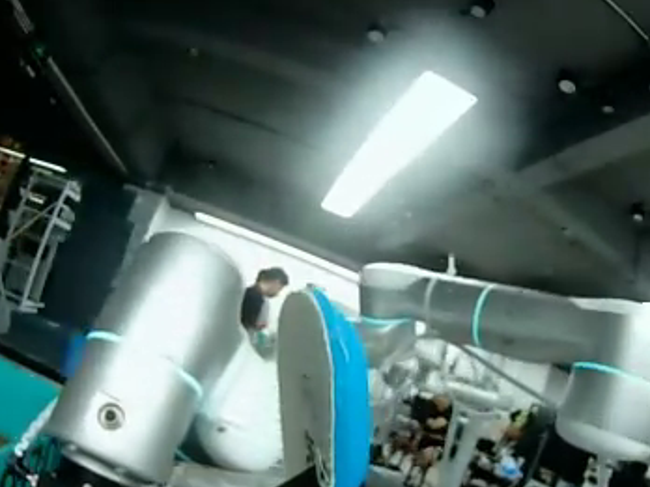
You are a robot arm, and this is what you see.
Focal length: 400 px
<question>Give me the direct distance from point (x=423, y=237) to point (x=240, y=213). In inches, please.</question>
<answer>85.3 inches</answer>
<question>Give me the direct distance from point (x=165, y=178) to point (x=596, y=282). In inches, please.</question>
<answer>202.7 inches</answer>
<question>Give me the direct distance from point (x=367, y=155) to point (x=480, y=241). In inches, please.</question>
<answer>84.8 inches</answer>
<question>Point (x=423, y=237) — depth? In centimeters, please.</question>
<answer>431.5 centimeters</answer>
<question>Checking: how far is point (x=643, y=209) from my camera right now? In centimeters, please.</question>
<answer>234.7 centimeters</answer>
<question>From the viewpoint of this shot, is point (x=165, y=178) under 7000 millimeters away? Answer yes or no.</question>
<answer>yes</answer>
